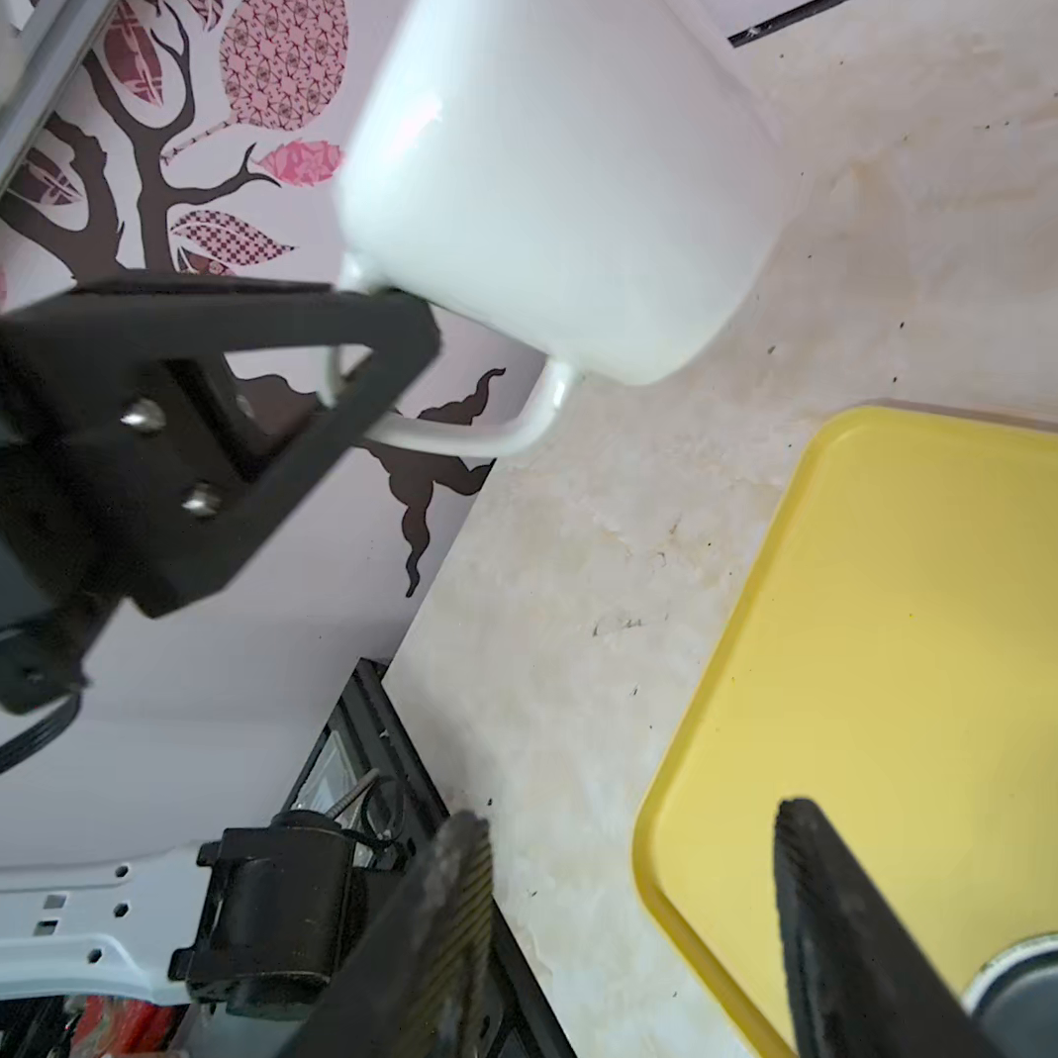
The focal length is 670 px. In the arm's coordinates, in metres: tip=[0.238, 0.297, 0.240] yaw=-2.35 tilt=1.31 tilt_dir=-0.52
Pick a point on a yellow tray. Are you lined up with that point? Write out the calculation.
Yellow tray: pixel (919, 665)
Going straight down, the gripper lands at: (982, 945)
Gap right in the picture ~ -0.025 m
Gap up in the picture ~ 0.108 m
Picture right, in the arm's axes = (cos(yaw), sin(yaw)) = (cos(-2.35), sin(-2.35)) = (-0.703, -0.711)
Picture up, in the arm's axes = (-sin(yaw), cos(yaw)) = (0.711, -0.703)
Move = gap right * picture right + gap up * picture up = -0.025 * (-0.703, -0.711) + 0.108 * (0.711, -0.703) = (0.094, -0.058) m
Target = tip + move = (0.238, 0.297) + (0.094, -0.058) = (0.332, 0.239) m
Distance to move = sqrt(0.094**2 + (-0.058)**2) = 0.110 m
Lined up (within 0.02 m)? 0.110 >= 0.02, so no
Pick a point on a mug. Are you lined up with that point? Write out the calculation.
Mug: pixel (560, 153)
Going straight down, the gripper lands at: (982, 945)
Gap right in the picture ~ 0.020 m (measured parallel to the ground, though from here the point appears left of the landing spot)
Gap up in the picture ~ 0.108 m
Picture right, in the arm's axes = (cos(yaw), sin(yaw)) = (cos(-2.35), sin(-2.35)) = (-0.703, -0.711)
Picture up, in the arm's axes = (-sin(yaw), cos(yaw)) = (0.711, -0.703)
Move = gap right * picture right + gap up * picture up = 0.020 * (-0.703, -0.711) + 0.108 * (0.711, -0.703) = (0.063, -0.090) m
Target = tip + move = (0.238, 0.297) + (0.063, -0.090) = (0.301, 0.207) m
Distance to move = sqrt(0.063**2 + (-0.090)**2) = 0.110 m
Lined up (within 0.02 m)? 0.110 >= 0.02, so no
